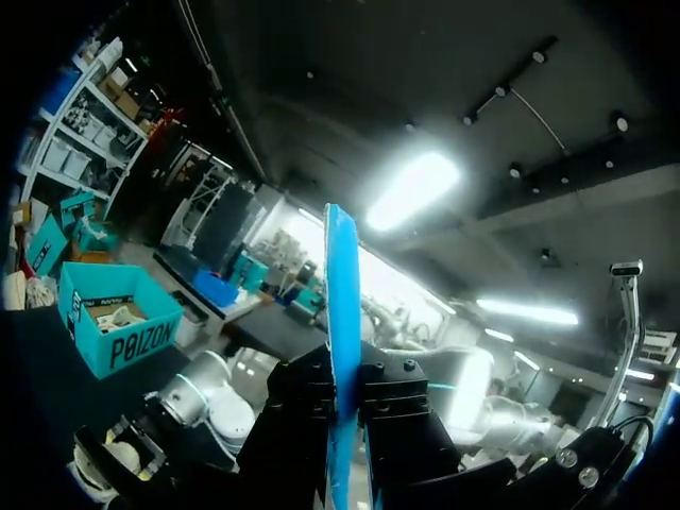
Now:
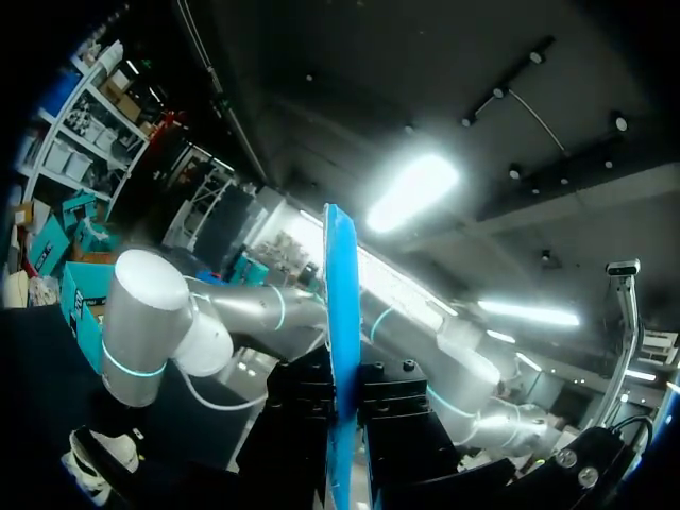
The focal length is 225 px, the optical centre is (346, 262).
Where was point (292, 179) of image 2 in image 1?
[291, 176]
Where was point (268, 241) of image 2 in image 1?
[266, 239]
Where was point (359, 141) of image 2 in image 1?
[359, 140]
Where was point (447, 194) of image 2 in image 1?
[448, 193]
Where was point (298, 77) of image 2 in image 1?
[298, 75]
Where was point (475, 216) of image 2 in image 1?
[476, 214]
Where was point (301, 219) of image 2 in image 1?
[299, 217]
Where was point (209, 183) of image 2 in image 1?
[208, 181]
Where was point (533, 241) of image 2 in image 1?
[533, 240]
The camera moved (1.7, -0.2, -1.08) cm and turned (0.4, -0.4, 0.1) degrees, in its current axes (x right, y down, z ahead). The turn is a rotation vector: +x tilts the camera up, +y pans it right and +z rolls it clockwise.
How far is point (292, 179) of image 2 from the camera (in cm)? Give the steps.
In image 1: (291, 176)
Lens distortion: small
Corrected for the turn = (291, 176) rotated by (-0.4, 0.4, -0.1) degrees = (293, 178)
Parallax in x = 293 - 292 = 1 px, too small to triangulate
Depth ≈ 563.2 cm
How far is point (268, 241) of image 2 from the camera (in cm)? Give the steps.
In image 1: (266, 239)
Lens distortion: small
Corrected for the turn = (266, 239) rotated by (-0.4, 0.4, -0.1) degrees = (268, 241)
Parallax in x = 268 - 268 = 0 px, too small to triangulate
Depth ≈ 591.7 cm
